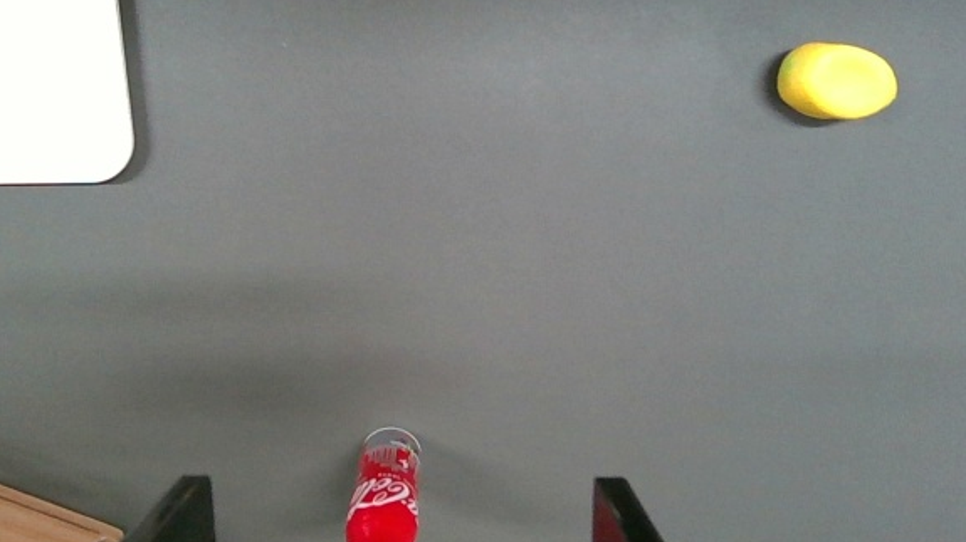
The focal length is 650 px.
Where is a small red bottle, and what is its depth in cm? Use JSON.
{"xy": [382, 519], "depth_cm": 45.8}
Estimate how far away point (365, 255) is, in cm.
54.2
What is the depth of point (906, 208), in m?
0.541
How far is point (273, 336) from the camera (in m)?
0.557
